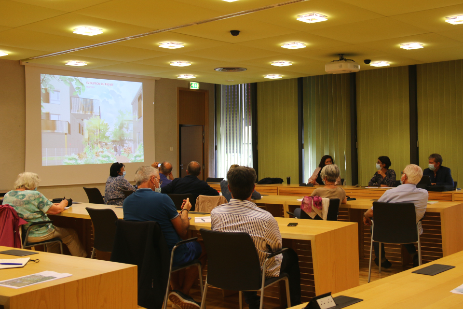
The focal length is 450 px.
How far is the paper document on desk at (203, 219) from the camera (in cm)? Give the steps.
Edges: (194, 220), (210, 219)
Actual span ≈ 14.3 cm
Apparent span = √((210 - 194)² + (220 - 219)²) = 16 px
Depth = focal length · actual span / apparent span = 450 · 14.3 / 16 = 402.2 cm
